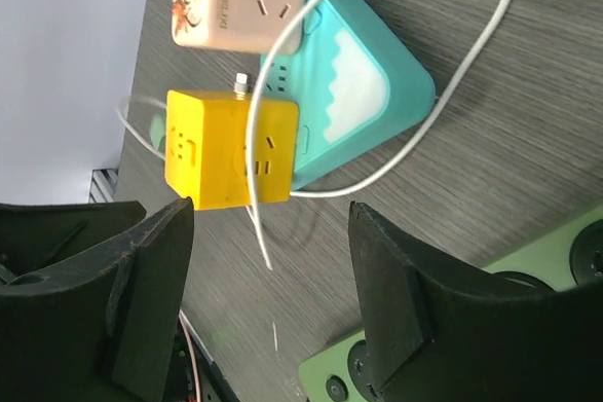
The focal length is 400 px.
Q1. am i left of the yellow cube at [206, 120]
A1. no

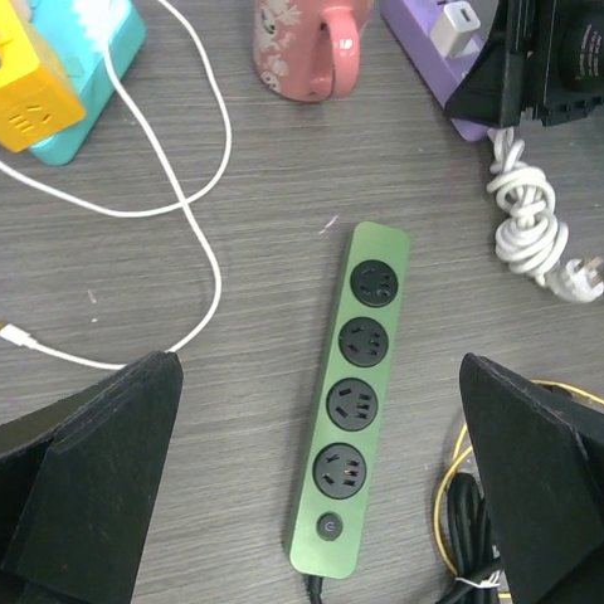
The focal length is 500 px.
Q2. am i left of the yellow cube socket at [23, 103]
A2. no

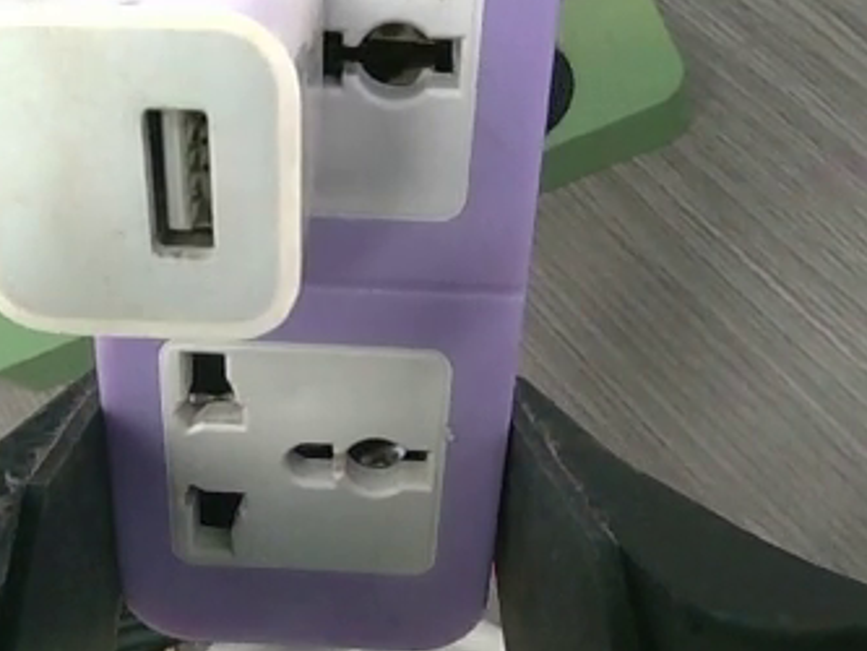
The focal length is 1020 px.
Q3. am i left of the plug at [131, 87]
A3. no

